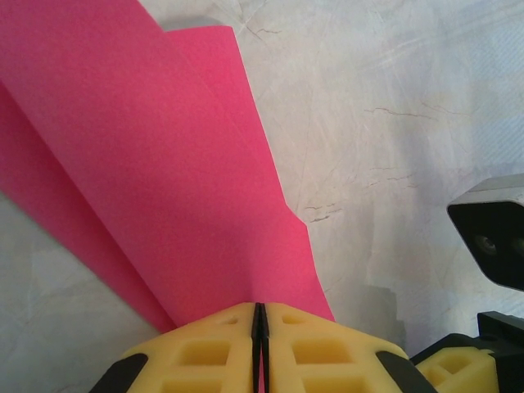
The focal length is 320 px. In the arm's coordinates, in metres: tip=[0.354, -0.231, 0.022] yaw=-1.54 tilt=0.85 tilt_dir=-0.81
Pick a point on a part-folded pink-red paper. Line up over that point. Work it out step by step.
Part-folded pink-red paper: pixel (148, 164)
Going straight down, the gripper lands at: (252, 316)
Offset right in the image ≈ -0.033 m
Offset up in the image ≈ 0.042 m
Image right, in the arm's axes = (cos(yaw), sin(yaw)) = (cos(-1.54), sin(-1.54)) = (0.031, -1.000)
Image up, in the arm's axes = (-sin(yaw), cos(yaw)) = (1.000, 0.031)
Move = offset right × image right + offset up × image up = -0.033 × (0.031, -1.000) + 0.042 × (1.000, 0.031) = (0.041, 0.034) m
New position = tip + move = (0.354, -0.231) + (0.041, 0.034) = (0.395, -0.197) m
Distance to move = √(0.041² + 0.034²) = 0.053 m
Lined up to begin with (within 0.02 m)? 0.053 ≥ 0.02, so no
